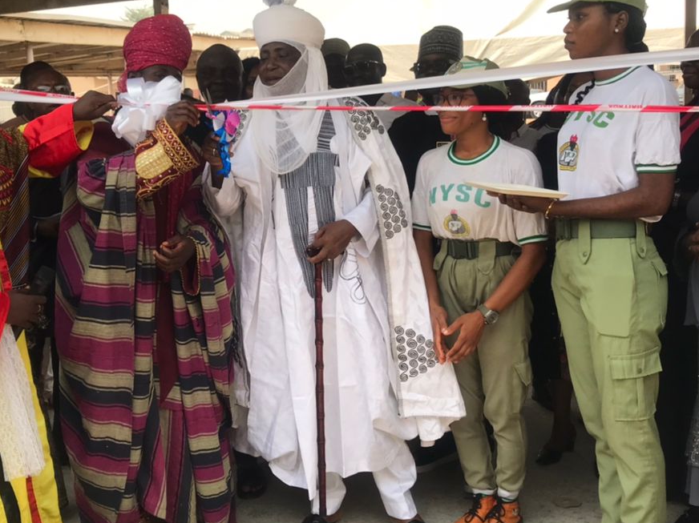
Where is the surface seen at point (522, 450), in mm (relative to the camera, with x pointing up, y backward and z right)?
(-794, -3204, 723)

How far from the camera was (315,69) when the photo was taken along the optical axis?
3120mm

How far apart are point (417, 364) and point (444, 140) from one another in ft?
4.66

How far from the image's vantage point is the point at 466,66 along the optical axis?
3160 mm

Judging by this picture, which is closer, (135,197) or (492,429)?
(135,197)

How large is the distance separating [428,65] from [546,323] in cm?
166

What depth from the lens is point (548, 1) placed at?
8.80m

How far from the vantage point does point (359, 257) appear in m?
3.13

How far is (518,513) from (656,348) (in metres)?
1.02

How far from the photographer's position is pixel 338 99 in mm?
3366

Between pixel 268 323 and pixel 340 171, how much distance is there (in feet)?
2.33

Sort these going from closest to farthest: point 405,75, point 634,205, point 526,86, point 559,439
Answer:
point 634,205, point 559,439, point 526,86, point 405,75

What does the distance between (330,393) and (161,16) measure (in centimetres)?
165

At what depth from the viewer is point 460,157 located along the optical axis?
3088 mm

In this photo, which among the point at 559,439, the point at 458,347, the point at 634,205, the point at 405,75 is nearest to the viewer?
the point at 634,205

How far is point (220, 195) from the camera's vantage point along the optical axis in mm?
3074

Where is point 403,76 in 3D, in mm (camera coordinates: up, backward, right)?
(2569, -10290, 744)

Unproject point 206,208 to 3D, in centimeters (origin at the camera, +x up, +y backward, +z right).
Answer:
(23, -312, -61)

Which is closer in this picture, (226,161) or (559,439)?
(226,161)

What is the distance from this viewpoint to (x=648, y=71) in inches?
103

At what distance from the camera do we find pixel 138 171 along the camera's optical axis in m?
2.60

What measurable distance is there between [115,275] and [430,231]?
1.32 meters

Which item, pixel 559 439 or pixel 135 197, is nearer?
pixel 135 197
